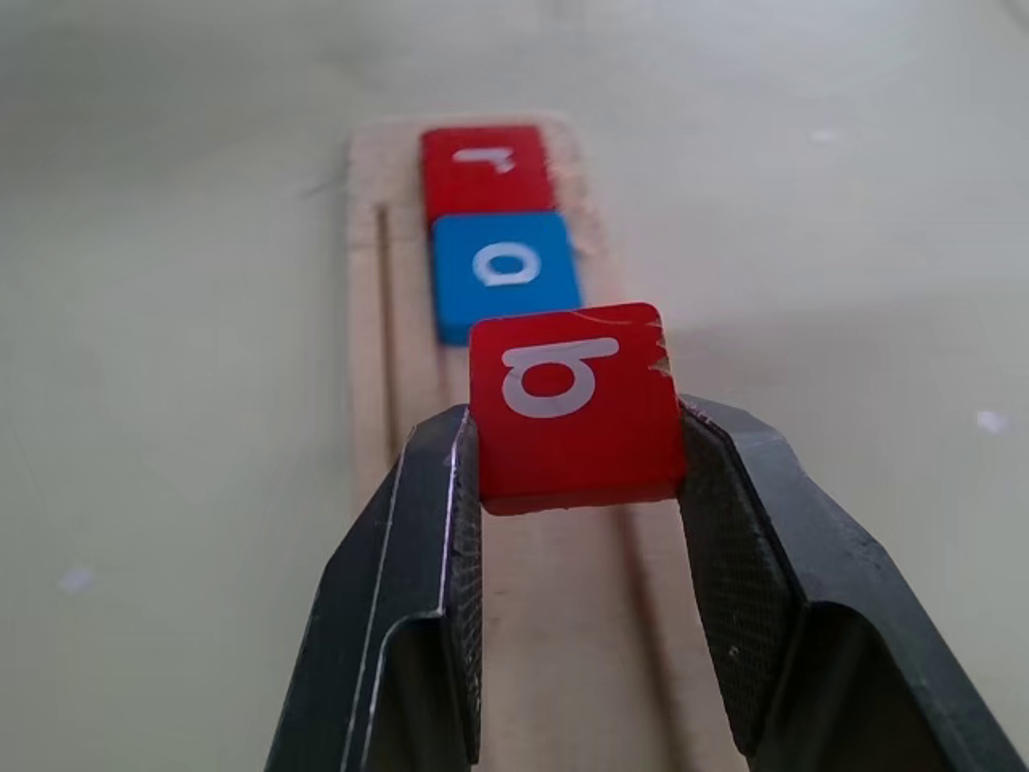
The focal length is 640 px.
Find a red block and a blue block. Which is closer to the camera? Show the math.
Red block: pixel (573, 390), depth: about 9.6 cm
Blue block: pixel (499, 264), depth: about 14.5 cm
Compare the depths: 9.6 < 14.5
Answer: red block
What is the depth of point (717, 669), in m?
0.08
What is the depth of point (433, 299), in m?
0.14
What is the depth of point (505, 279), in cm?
14.3
